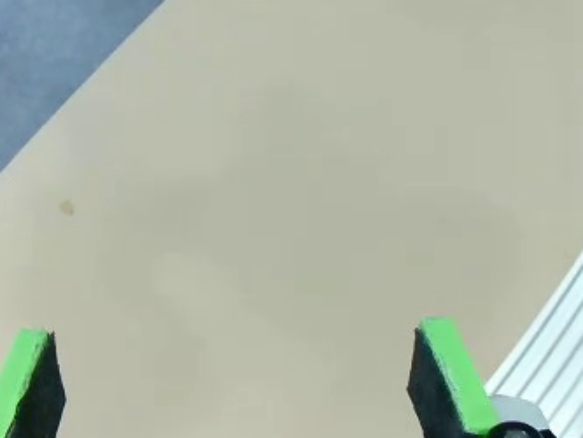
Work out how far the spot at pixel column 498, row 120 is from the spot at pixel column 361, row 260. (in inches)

9.3 inches

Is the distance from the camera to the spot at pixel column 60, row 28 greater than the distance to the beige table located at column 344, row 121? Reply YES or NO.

YES

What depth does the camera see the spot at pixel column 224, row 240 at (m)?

0.713 meters

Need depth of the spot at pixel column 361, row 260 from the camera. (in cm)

70.3 centimeters

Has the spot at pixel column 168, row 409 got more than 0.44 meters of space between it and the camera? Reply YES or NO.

YES

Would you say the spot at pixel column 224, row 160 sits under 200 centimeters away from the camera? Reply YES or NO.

YES

